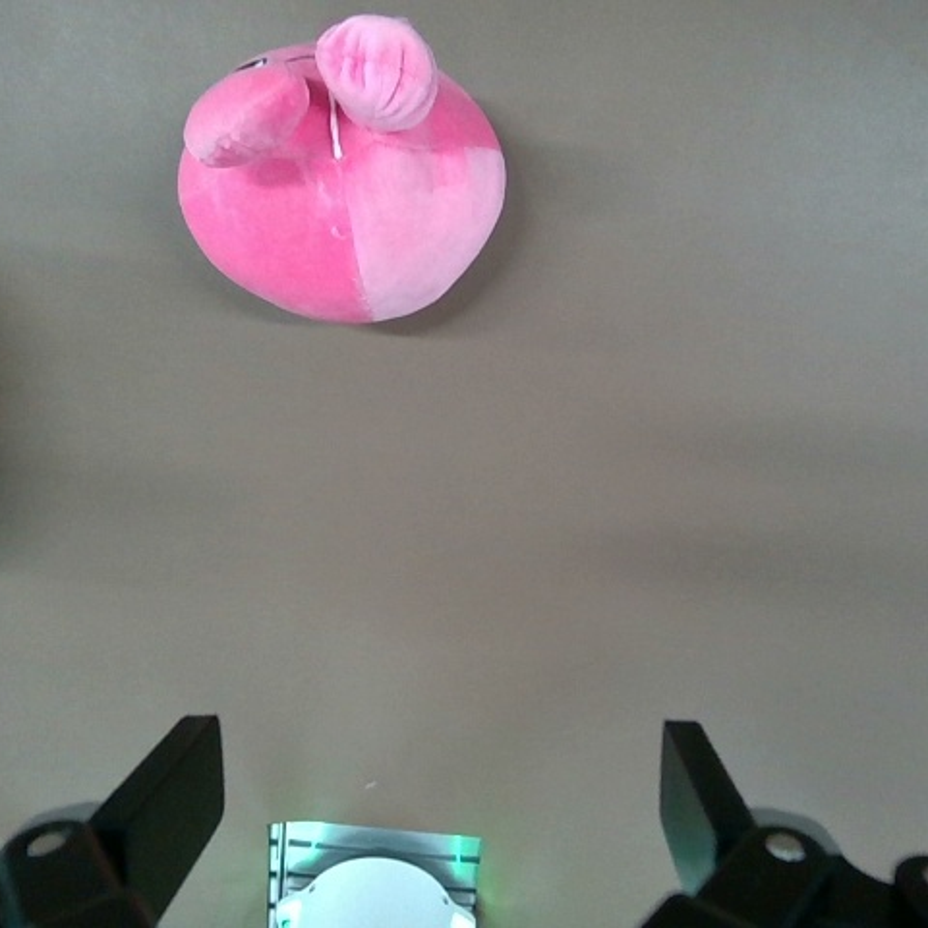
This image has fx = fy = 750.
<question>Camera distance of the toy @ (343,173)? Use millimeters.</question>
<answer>368</answer>
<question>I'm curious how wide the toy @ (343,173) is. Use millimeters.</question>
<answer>170</answer>
